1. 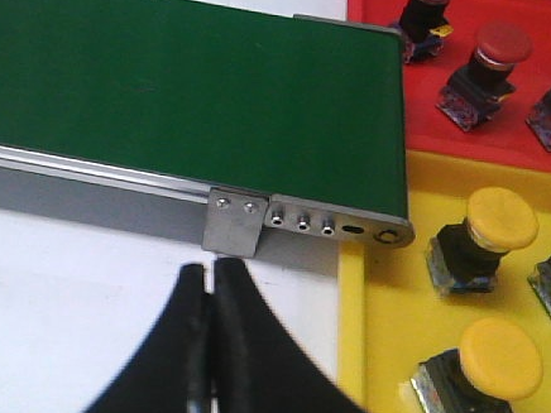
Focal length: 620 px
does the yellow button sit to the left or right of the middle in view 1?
right

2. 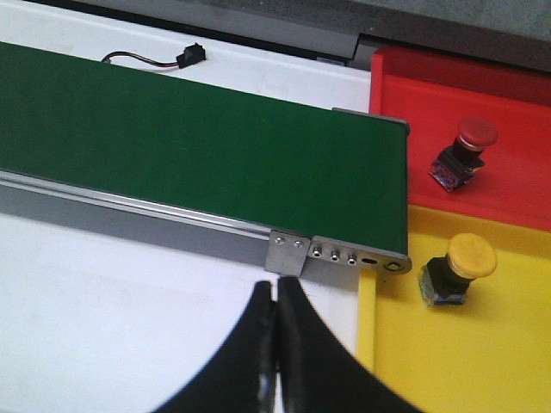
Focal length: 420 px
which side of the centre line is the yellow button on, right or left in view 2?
right

